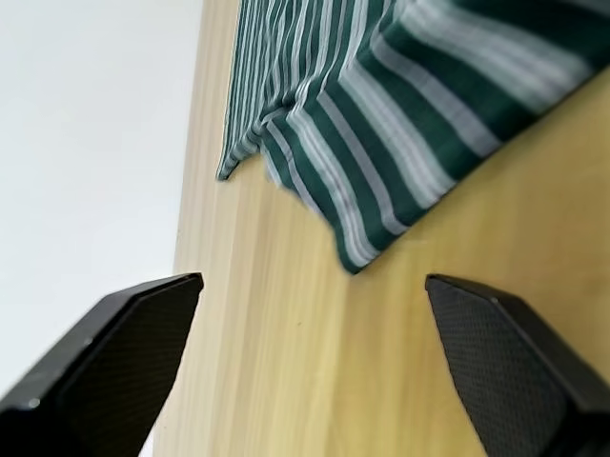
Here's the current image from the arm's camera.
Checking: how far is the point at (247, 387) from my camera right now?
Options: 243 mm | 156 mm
243 mm
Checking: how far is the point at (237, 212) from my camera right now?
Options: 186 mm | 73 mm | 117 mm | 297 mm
297 mm
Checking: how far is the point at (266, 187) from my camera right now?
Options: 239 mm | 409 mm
239 mm
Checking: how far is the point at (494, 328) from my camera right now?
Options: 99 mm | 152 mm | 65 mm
65 mm
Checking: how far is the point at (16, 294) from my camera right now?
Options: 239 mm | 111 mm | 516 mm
516 mm
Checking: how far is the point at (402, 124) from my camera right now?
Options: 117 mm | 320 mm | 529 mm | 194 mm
117 mm
